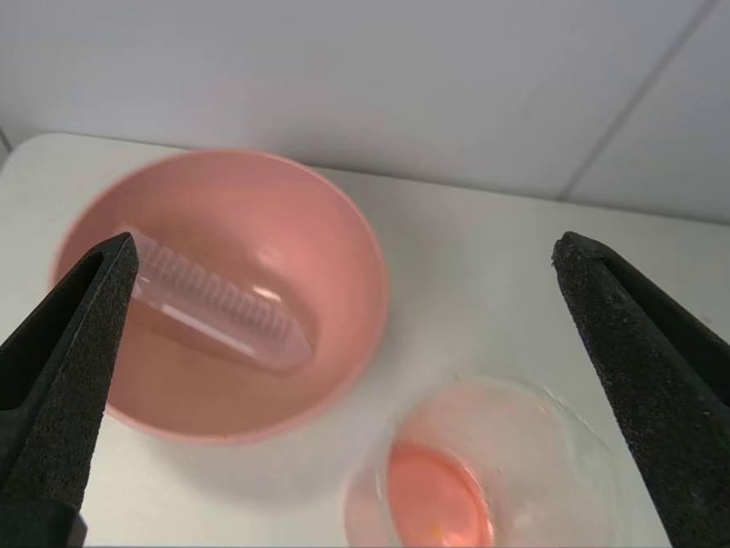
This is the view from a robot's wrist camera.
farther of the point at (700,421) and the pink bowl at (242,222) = The pink bowl at (242,222).
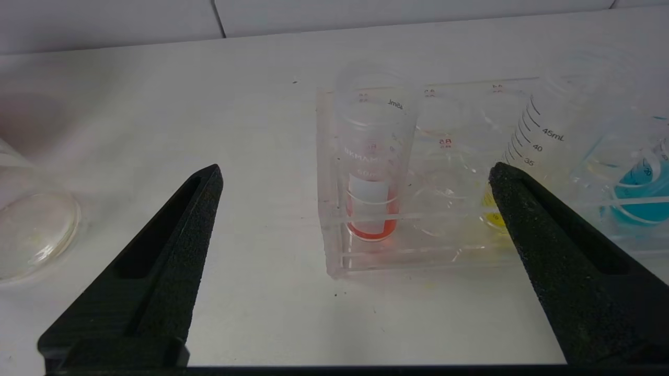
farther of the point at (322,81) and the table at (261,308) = The point at (322,81).
